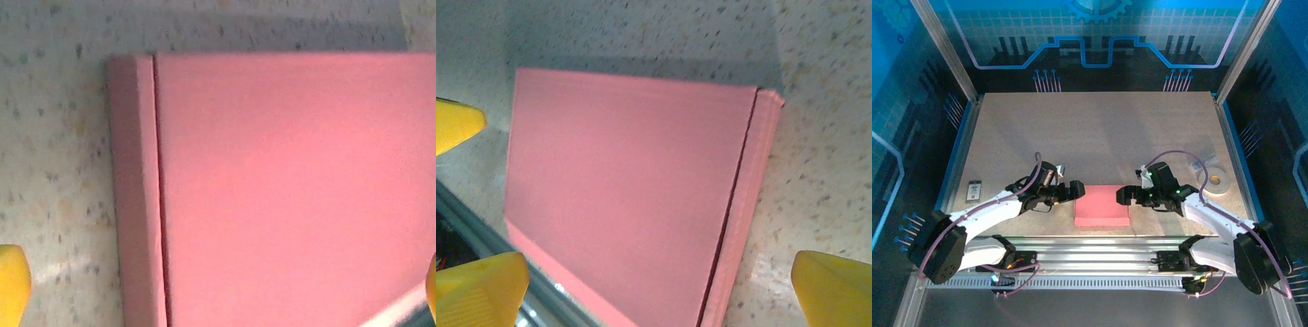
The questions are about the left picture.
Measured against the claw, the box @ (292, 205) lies right.
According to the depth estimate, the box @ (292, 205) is 157mm from the camera.
